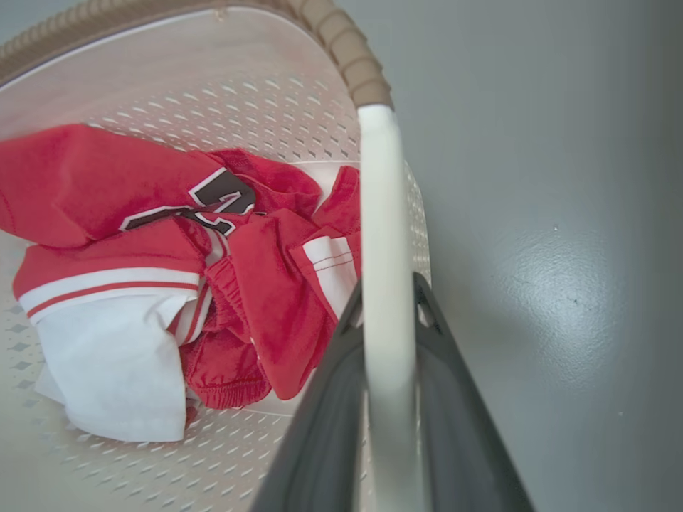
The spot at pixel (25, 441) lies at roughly 21.9 centimetres from the camera.
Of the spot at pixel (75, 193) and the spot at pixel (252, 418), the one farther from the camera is the spot at pixel (252, 418).
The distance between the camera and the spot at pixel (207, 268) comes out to 21.5 centimetres.
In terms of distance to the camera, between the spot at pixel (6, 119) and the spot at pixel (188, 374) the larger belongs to the spot at pixel (188, 374).
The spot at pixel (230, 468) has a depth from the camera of 20.8 centimetres.
